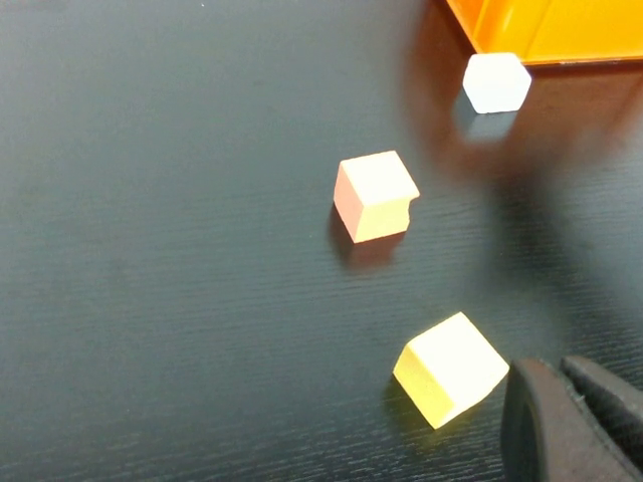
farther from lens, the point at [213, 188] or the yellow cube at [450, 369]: The point at [213, 188]
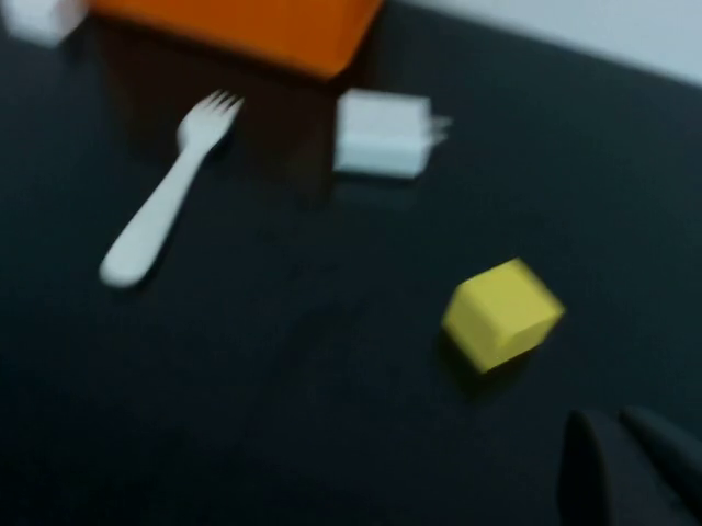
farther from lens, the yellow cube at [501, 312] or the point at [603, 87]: The point at [603, 87]
